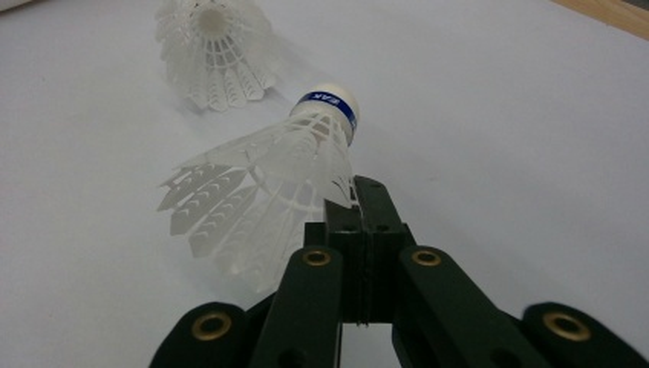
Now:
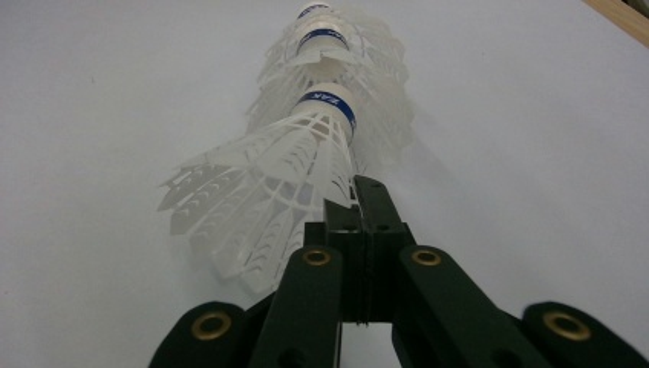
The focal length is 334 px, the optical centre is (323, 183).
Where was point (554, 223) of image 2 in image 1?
[405, 97]
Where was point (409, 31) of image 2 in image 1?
out of view
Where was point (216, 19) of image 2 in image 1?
[132, 19]
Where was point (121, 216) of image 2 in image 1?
[81, 155]
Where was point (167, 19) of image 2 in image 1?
[93, 27]
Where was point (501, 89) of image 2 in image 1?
[362, 21]
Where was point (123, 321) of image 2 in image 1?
[93, 213]
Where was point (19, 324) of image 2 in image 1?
[21, 227]
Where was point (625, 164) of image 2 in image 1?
[460, 50]
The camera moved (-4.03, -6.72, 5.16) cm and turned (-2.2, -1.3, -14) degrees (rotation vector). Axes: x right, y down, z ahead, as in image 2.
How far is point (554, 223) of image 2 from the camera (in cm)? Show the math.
Match in image 1: (405, 97)
Lens distortion: small
Corrected for the turn = (405, 97) rotated by (2.2, 1.3, 14) degrees = (434, 106)
Shift in x = 434 − 554 = -120 px
Pixels from centre = 434 − 323 = 111 px
Depth = (focal length × move right − pixels from centre × move ahead) / shift = (334 × (-4.03) − 111 × 5.16) / (-120) = (-1346.02 − 572.76) / (-120) = -1918.78 / (-120) = 16.0 cm
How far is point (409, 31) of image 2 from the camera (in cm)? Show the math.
Match in image 1: out of view, so can't triangulate
Depth by eye ≈ 21.4 cm
